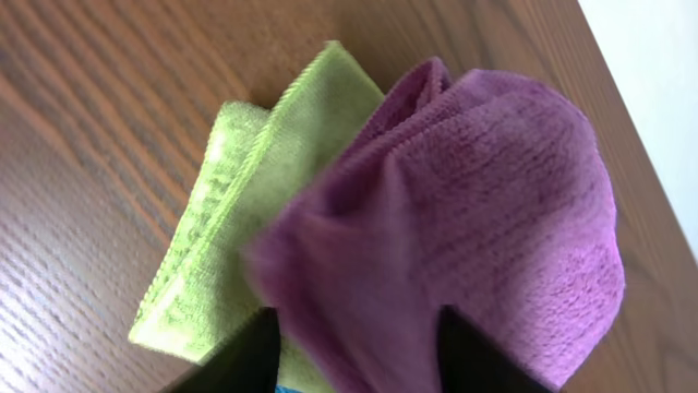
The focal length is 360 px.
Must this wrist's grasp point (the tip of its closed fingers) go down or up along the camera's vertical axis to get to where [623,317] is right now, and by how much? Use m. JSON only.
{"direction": "down", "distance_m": 0.074}

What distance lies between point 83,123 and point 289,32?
0.343 feet

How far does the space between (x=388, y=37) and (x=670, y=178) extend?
32.7cm

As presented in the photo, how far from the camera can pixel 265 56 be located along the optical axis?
0.179 metres

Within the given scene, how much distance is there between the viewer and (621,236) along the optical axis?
0.312 m

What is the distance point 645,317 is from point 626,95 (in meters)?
0.206

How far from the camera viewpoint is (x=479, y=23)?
0.795ft

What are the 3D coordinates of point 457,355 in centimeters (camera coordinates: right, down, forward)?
(1.9, 2.9, 6.5)

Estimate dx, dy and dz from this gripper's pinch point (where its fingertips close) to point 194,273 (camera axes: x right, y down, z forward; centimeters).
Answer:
(-5.4, -0.7, 2.7)

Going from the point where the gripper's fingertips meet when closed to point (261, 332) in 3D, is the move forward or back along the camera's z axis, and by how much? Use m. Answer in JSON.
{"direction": "back", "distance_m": 0.018}

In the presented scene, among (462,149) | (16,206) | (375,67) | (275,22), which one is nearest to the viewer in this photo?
(462,149)

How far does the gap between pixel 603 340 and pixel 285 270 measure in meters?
0.318

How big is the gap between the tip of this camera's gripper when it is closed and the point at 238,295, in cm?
5.1

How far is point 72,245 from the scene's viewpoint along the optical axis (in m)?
0.147

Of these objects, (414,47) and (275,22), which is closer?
(275,22)

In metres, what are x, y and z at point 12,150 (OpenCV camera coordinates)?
(-0.135, -0.019, 0.139)

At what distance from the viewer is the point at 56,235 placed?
145 mm

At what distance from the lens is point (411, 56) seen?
217mm

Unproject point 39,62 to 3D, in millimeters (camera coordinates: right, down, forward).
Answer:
(-127, -54, 142)

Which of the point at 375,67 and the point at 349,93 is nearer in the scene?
the point at 349,93

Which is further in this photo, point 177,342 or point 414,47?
point 414,47

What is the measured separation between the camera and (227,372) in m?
0.062

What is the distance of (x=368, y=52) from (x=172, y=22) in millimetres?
101

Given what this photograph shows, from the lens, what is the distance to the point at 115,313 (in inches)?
6.05

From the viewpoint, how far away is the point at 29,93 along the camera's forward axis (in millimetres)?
141

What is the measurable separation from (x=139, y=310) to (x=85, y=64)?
0.108 metres

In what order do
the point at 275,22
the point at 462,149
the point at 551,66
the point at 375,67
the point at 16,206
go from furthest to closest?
the point at 551,66 > the point at 375,67 > the point at 275,22 > the point at 16,206 > the point at 462,149
